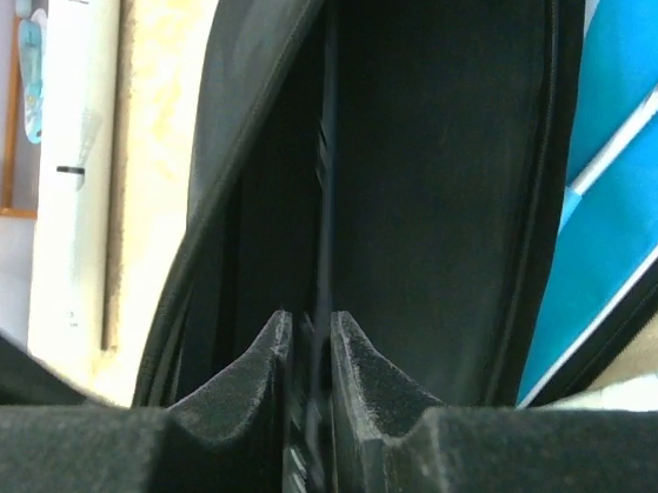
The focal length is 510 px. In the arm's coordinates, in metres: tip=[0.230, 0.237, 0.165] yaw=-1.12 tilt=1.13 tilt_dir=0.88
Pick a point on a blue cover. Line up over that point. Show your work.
Blue cover: at (643, 195)
Spot straight below the gripper: (465, 316)
Offset right in the picture ≈ 0.064 m
Offset up in the picture ≈ 0.051 m
Picture right, in the arm's axes = (cos(yaw), sin(yaw)) = (cos(-1.12), sin(-1.12)) = (0.436, -0.900)
Picture up, in the arm's axes = (-sin(yaw), cos(yaw)) = (0.900, 0.436)
Move = offset right × picture right + offset up × picture up = 0.064 × (0.436, -0.900) + 0.051 × (0.900, 0.436) = (0.074, -0.035) m
Target = tip + move = (0.230, 0.237) + (0.074, -0.035) = (0.304, 0.202) m
Distance to move = √(0.074² + (-0.035)²) = 0.082 m
Lined up before the move (within 0.02 m)? 0.082 ≥ 0.02, so no
